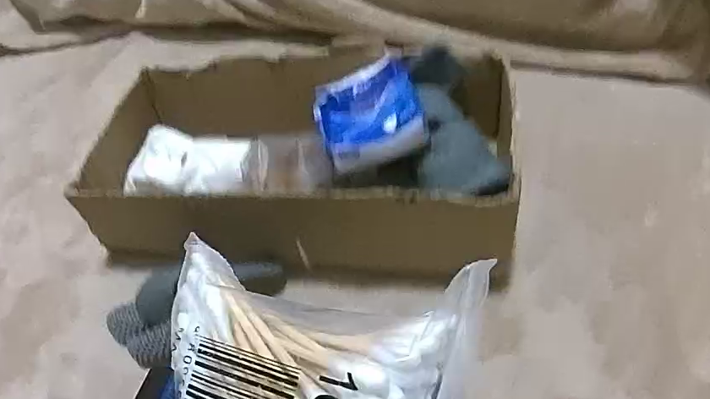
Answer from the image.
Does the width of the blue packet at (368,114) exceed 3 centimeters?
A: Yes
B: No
A
